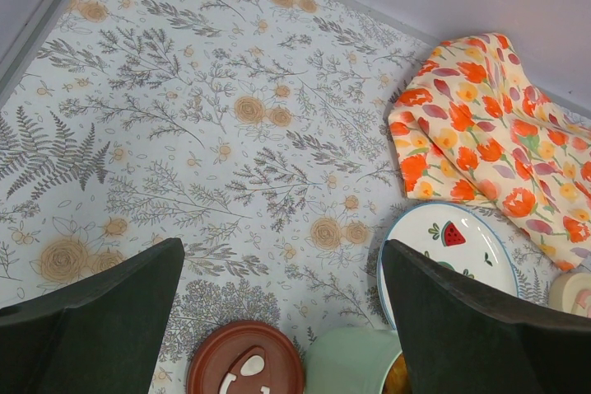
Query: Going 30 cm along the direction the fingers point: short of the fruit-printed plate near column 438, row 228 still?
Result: no
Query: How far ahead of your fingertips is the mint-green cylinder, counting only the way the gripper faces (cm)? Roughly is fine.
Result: about 1 cm
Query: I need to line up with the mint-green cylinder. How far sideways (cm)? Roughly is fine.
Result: right: 6 cm
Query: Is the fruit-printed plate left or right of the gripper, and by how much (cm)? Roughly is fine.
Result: right: 20 cm
